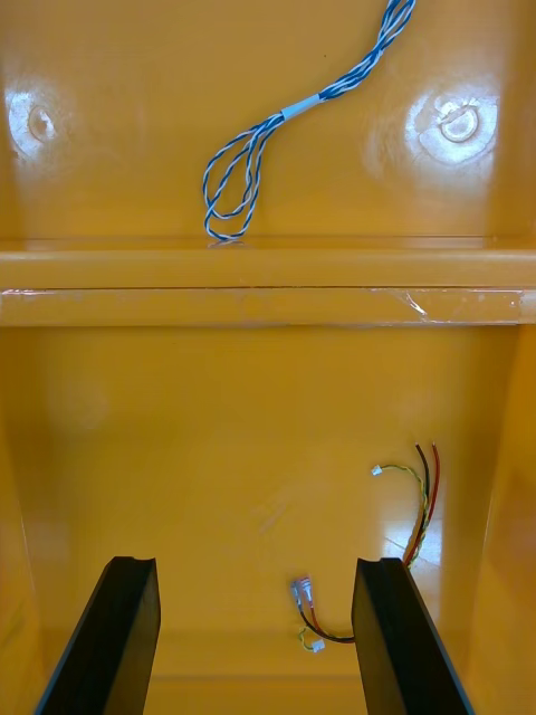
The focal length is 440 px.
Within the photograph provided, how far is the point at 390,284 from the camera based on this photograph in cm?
18.4

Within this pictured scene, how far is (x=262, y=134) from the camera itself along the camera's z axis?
0.221m

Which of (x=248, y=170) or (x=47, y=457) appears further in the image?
(x=47, y=457)

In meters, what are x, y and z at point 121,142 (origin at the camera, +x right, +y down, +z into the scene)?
(-0.070, -0.109, 0.222)

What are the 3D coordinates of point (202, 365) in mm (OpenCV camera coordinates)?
(-32, 5, 253)

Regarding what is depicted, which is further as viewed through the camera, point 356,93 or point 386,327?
point 386,327

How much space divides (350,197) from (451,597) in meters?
0.271

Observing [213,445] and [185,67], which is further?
[213,445]

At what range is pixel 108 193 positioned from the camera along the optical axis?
22.9cm

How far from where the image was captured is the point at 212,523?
0.281 m

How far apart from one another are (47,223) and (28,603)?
0.805 ft

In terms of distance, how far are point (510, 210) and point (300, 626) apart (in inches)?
11.58

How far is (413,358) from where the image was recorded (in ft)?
0.829

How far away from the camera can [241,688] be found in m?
0.312

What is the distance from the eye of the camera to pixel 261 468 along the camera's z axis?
0.271 meters

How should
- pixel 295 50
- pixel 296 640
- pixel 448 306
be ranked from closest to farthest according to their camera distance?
pixel 448 306 < pixel 295 50 < pixel 296 640

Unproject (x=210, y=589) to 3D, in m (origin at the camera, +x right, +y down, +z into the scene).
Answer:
(-0.032, 0.156, 0.295)

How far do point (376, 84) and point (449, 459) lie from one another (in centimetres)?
21.4

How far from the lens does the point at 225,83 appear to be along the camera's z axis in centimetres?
21.5

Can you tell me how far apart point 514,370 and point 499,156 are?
0.386 feet

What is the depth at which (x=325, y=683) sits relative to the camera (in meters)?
0.315

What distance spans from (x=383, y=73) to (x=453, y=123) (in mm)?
44

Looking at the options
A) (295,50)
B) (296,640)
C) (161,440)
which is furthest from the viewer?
(296,640)
